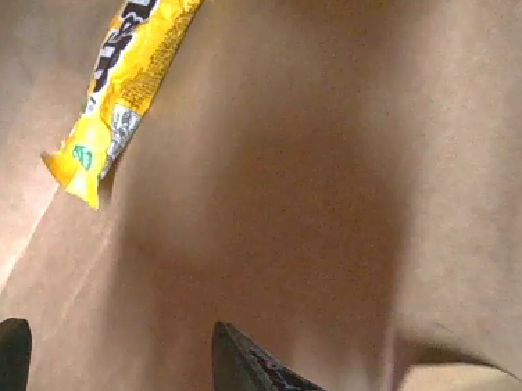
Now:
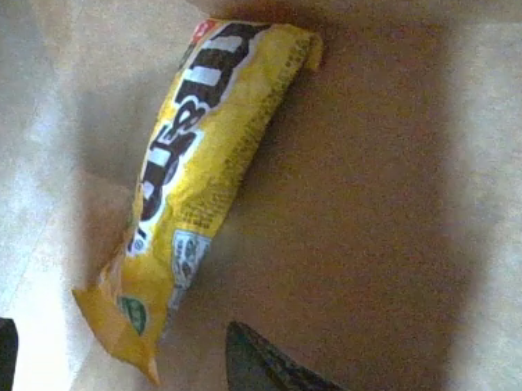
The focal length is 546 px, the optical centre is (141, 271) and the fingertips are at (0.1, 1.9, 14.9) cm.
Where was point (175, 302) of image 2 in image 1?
[112, 152]
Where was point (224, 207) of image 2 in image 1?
[150, 93]
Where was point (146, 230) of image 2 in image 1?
[96, 99]
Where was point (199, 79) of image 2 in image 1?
[137, 1]
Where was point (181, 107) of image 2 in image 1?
[124, 20]
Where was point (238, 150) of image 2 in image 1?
[159, 51]
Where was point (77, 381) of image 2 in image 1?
[41, 225]
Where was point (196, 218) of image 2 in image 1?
[130, 98]
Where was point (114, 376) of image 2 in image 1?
[67, 212]
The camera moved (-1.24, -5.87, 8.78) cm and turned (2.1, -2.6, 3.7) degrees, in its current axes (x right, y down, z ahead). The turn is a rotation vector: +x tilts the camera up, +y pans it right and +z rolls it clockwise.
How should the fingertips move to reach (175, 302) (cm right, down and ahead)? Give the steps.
Same point in image 1: (112, 152)
Lens distortion: small
Corrected for the turn = (112, 152) rotated by (-2.1, 2.6, -3.7) degrees = (130, 174)
Shift in y = 174 − 302 = -128 px
Pixels from centre = 174 − 271 = -97 px
Depth = (focal length × move down − pixels from centre × move ahead) ÷ shift = (546 × (-5.87) − (-97) × 8.78) ÷ (-128) = (-3205.02 − (-851.66)) ÷ (-128) = -2353.36 ÷ (-128) = 18.4 cm
Right of the camera = (x − centre x) × depth ÷ focal length = (175 − 141) × 18.4 ÷ 546 = 1.1 cm
Down from the camera = (y − centre y) × depth ÷ focal length = (302 − 271) × 18.4 ÷ 546 = 1.0 cm
From the fingertips = (right, down, depth) − fingertips = (1.1, 1.0, 18.4) − (0.1, 1.9, 14.9) = (1.0, -0.9, 3.5) cm
Would closing now pinch that exact spot? no
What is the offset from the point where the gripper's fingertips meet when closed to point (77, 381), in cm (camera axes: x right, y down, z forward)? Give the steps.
Same point in image 1: (41, 225)
Lens distortion: small
Corrected for the turn = (41, 225) rotated by (-2.1, 2.6, -3.7) degrees = (65, 251)
Shift in y = 251 − 381 = -130 px
Pixels from centre = 251 − 271 = -20 px
Depth = (focal length × move down − pixels from centre × move ahead) ÷ shift = (546 × (-5.87) − (-20) × 8.78) ÷ (-130) = (-3205.02 − (-175.6)) ÷ (-130) = -3029.42 ÷ (-130) = 23.3 cm
Right of the camera = (x − centre x) × depth ÷ focal length = (77 − 141) × 23.3 ÷ 546 = -2.7 cm
Down from the camera = (y − centre y) × depth ÷ focal length = (381 − 271) × 23.3 ÷ 546 = 4.7 cm
From the fingertips = (right, down, depth) − fingertips = (-2.7, 4.7, 23.3) − (0.1, 1.9, 14.9) = (-2.8, 2.8, 8.4) cm
Would closing now pinch that exact spot? no
